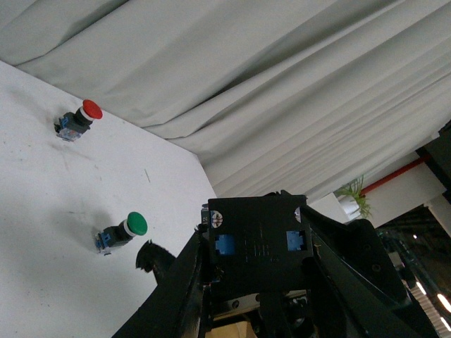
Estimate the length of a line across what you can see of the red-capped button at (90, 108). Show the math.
True span ≈ 3.6 cm
Opposite edges: (83, 101), (100, 117)
Span in pixels = √((100 − 83)² + (117 − 101)²) = 23 px
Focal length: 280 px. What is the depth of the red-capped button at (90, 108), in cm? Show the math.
Distance from the camera = focal length × true span ÷ span in pixels = 280 × 3.6 ÷ 23 = 43.8 cm
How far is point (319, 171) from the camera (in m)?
1.64
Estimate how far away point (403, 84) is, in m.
1.12
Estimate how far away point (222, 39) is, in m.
0.58
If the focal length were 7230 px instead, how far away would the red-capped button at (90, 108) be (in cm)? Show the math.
Distance from the camera = focal length × true span ÷ span in pixels = 7230 × 3.6 ÷ 23 = 1131.7 cm
